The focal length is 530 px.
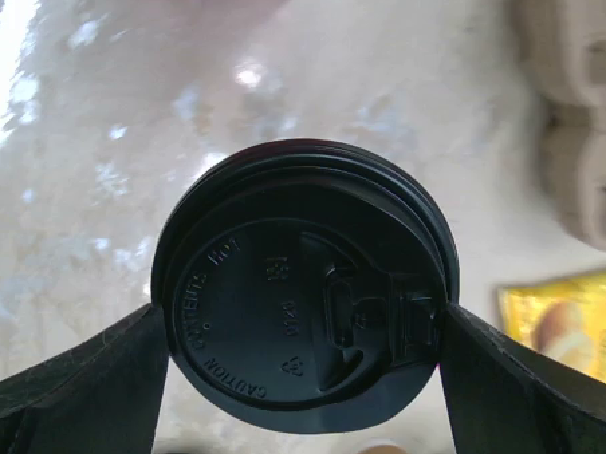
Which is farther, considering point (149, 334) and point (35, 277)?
point (35, 277)

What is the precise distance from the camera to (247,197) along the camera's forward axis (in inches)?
5.16

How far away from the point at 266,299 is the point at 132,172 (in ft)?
0.782

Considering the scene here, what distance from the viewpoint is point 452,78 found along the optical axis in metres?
0.377

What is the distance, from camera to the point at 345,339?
14.3 cm

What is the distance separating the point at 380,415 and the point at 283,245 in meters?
0.060

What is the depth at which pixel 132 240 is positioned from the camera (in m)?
0.363

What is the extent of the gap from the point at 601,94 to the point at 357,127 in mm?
156

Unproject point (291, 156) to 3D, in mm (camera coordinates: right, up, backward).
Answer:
(-3, 18, -134)

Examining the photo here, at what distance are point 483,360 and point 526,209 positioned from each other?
1.166ft

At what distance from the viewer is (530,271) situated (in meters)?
0.450

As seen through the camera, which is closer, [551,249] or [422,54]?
[422,54]

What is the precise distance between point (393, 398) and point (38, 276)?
293 millimetres

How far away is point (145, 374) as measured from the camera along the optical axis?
0.119 metres

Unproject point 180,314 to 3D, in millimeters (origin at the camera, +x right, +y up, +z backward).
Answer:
(-33, -24, -141)

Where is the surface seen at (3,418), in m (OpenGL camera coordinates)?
(-0.039, -0.025, -0.068)

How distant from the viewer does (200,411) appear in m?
0.420

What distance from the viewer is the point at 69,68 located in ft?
1.053

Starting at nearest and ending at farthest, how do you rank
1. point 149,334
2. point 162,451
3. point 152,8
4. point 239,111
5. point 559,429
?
point 559,429
point 149,334
point 152,8
point 239,111
point 162,451

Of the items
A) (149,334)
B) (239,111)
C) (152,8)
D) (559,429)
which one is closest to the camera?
(559,429)

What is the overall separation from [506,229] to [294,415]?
32.9cm

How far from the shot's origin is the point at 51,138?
0.331 metres

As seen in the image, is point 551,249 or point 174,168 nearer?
point 174,168
